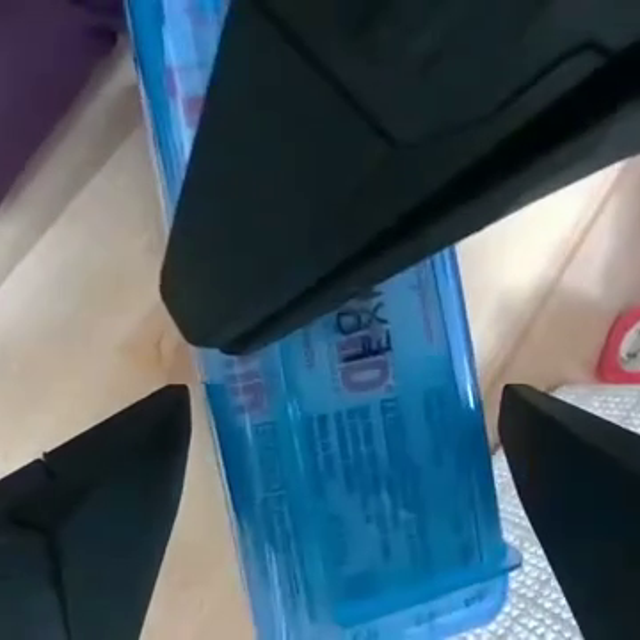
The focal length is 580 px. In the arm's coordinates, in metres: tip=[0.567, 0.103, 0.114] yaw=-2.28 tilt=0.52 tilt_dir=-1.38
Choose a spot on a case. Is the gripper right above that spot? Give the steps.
Case: pixel (352, 443)
Going straight down, the gripper lands at: (363, 419)
Gap right in the picture ≈ -0.004 m
Gap up in the picture ≈ -0.003 m
Picture right, in the arm's axes = (cos(yaw), sin(yaw)) = (cos(-2.28), sin(-2.28)) = (-0.651, -0.759)
Picture up, in the arm's axes = (-sin(yaw), cos(yaw)) = (0.759, -0.651)
Move = gap right · picture right + gap up · picture up = -0.004 · (-0.651, -0.759) + (-0.003) · (0.759, -0.651) = (0.000, 0.005) m
Goal = tip + move = (0.567, 0.103) + (0.000, 0.005) = (0.567, 0.108) m
Length of the move = √(0.000² + 0.005²) = 0.005 m
Lined up (within 0.02 m)? 0.005 < 0.02, so yes
